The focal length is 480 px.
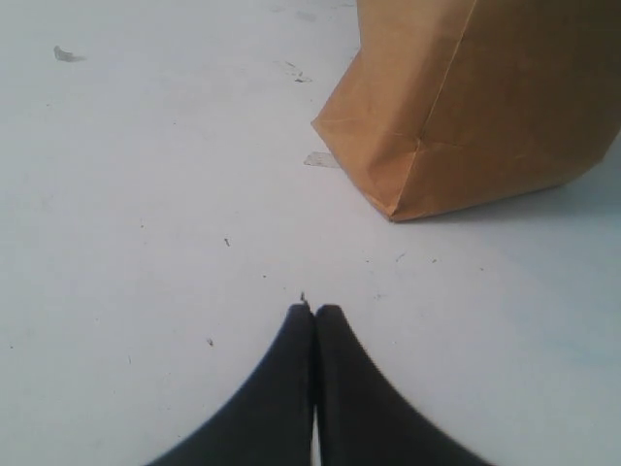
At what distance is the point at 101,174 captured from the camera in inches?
13.36

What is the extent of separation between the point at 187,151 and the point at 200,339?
17.0 cm

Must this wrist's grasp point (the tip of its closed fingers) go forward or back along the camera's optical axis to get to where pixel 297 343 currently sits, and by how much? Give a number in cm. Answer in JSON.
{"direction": "back", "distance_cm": 2.5}

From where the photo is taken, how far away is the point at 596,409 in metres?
0.273

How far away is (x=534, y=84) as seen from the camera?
311 mm

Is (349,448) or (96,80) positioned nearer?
(349,448)

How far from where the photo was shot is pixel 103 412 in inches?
8.72

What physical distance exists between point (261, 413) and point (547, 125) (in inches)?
12.85

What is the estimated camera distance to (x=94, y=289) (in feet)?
0.880

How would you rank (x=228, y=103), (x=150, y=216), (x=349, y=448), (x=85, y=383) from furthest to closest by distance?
(x=228, y=103), (x=150, y=216), (x=85, y=383), (x=349, y=448)

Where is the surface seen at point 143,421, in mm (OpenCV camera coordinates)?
(-76, 97, 222)

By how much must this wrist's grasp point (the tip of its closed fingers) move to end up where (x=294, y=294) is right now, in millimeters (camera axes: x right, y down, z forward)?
(-11, 19, 172)

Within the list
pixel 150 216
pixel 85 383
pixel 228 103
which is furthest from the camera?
pixel 228 103

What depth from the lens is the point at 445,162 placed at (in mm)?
335

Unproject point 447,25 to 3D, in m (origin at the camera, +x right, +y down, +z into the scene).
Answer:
(0.083, -0.111, 0.288)

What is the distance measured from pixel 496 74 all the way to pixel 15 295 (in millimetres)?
306

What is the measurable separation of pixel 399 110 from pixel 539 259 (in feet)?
0.525

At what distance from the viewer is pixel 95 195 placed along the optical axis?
1.059ft

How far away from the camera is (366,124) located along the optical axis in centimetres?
36.3

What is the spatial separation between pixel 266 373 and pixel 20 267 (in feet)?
0.791

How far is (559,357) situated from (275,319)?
176 millimetres

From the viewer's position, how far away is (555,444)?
252 millimetres

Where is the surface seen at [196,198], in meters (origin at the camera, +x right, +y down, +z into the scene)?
(-0.080, -0.009, 0.339)

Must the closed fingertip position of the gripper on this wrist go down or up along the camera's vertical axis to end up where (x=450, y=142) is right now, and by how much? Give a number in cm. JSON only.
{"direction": "up", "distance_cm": 7.9}

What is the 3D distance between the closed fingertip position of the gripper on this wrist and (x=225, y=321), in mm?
159

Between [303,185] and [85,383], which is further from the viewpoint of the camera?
[303,185]
